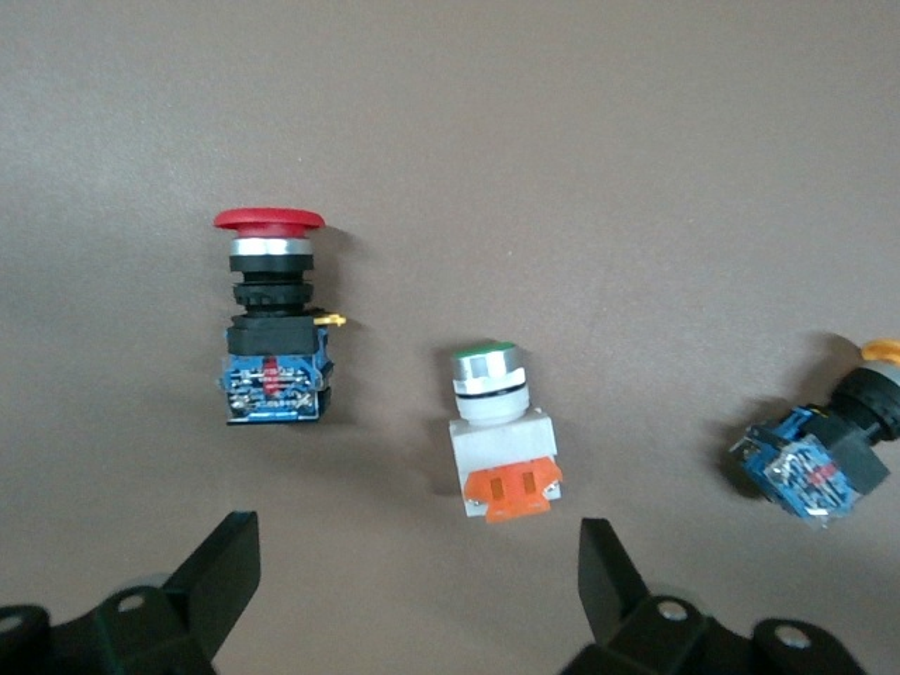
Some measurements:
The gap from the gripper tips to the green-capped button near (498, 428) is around 5 centimeters.
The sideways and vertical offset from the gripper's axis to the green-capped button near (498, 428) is 3 centimeters to the right and 3 centimeters up.
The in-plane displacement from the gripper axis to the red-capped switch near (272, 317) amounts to 5 centimeters to the left and 7 centimeters up.
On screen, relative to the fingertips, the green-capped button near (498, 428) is higher.
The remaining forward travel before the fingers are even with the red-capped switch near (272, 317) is 3 centimeters.
